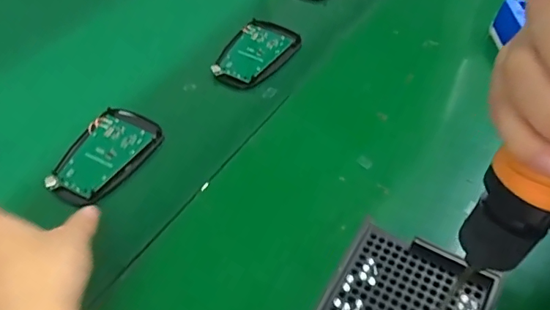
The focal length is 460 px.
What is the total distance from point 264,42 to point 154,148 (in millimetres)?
164

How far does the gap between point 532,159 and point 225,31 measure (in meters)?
0.890

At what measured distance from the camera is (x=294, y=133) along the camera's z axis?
42.0 centimetres

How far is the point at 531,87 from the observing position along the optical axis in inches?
5.77

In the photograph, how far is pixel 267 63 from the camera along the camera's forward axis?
1.509 feet

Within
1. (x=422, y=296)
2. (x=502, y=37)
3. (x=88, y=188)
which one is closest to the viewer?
(x=422, y=296)

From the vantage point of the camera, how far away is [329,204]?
1.199 ft

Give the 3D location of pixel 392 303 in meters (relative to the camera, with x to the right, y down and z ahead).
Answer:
(0.074, 0.092, 0.290)

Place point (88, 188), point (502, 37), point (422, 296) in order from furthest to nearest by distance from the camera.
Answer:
1. point (502, 37)
2. point (88, 188)
3. point (422, 296)

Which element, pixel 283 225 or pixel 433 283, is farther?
pixel 283 225

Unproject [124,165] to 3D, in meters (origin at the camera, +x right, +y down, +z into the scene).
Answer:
(-0.125, 0.009, 0.384)

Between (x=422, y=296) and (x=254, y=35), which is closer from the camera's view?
(x=422, y=296)

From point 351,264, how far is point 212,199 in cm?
12.5

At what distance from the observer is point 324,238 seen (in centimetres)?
36.0

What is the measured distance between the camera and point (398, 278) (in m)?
0.299

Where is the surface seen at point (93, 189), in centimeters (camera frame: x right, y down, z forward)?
(-14.4, 2.7, 36.3)

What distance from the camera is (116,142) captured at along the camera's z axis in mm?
394

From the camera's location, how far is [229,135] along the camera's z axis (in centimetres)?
103.4

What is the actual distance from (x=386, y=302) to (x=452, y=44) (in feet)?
0.979

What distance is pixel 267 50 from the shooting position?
1.541ft

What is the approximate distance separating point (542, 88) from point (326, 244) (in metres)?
0.238

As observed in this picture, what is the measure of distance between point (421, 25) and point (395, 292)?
1.015ft

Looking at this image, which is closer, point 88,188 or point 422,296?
point 422,296
